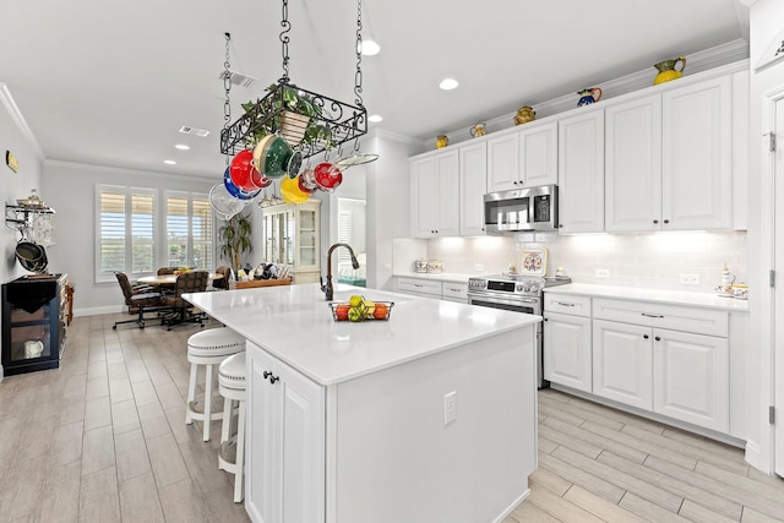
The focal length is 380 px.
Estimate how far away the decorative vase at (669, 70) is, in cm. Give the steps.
Edges: (653, 84), (685, 57)
Actual size ~ 32.2 cm
Size in pixels = sqrt((685 - 653)**2 + (84 - 57)**2) = 42 px
Distance = focal length * actual size / size in pixels = 380 * 32.2 / 42 = 291.3 cm
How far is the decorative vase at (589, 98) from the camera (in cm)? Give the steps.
Edges: (578, 98), (602, 93)
Actual size ~ 22.1 cm
Size in pixels = sqrt((602 - 578)**2 + (98 - 93)**2) = 25 px
Distance = focal length * actual size / size in pixels = 380 * 22.1 / 25 = 335.9 cm
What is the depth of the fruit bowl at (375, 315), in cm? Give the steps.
Edges: (329, 307), (394, 305)
Actual size ~ 34.2 cm
Size in pixels = sqrt((394 - 329)**2 + (307 - 305)**2) = 65 px
Distance = focal length * actual size / size in pixels = 380 * 34.2 / 65 = 199.9 cm
